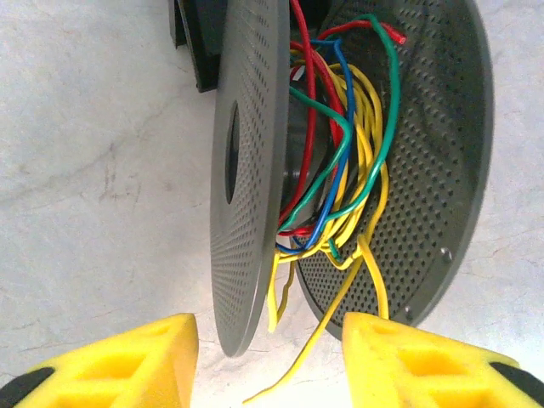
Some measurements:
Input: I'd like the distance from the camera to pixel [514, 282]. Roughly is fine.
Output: 34 centimetres
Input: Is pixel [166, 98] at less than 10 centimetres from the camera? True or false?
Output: False
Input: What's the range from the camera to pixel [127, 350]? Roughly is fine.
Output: 7 centimetres
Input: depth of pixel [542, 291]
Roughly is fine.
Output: 34 centimetres
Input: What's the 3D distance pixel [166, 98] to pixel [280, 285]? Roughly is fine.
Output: 18 centimetres
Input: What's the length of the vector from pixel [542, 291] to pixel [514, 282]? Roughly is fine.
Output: 4 centimetres
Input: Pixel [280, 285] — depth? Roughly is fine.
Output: 28 centimetres
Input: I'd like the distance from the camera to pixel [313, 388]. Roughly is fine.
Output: 27 centimetres
